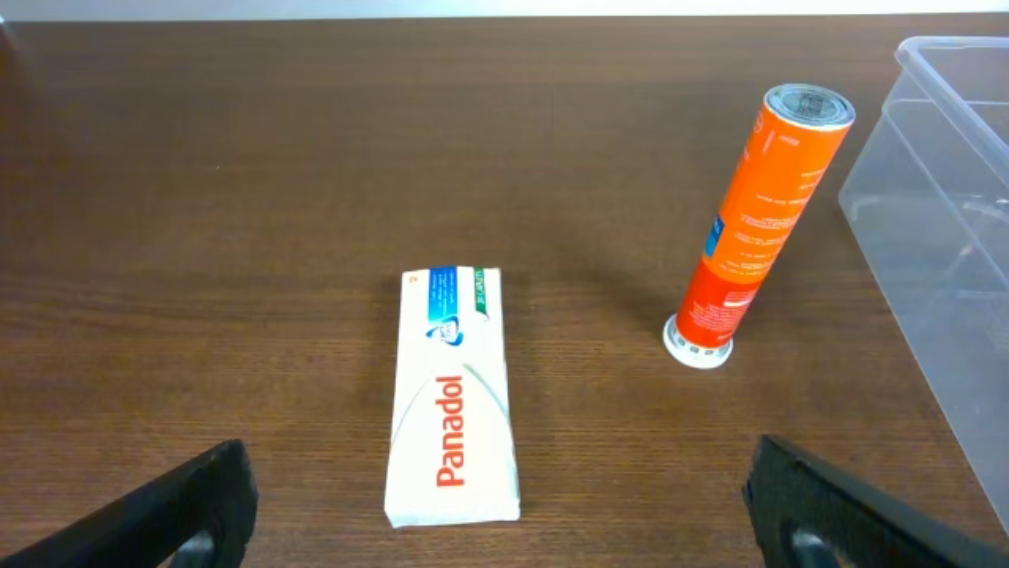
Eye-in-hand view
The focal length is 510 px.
**Need the closer of the white Panadol box seen at (453, 470) and the white cap seen at (702, 357) to the camera.**
The white Panadol box.

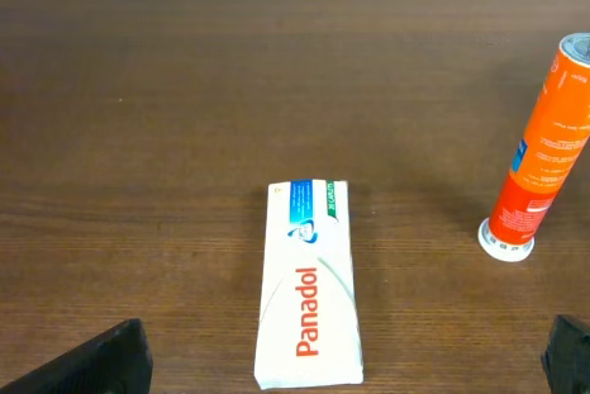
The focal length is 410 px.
**Need the closer of the white cap seen at (509, 252) and the white Panadol box seen at (309, 345) to the camera.**
The white Panadol box.

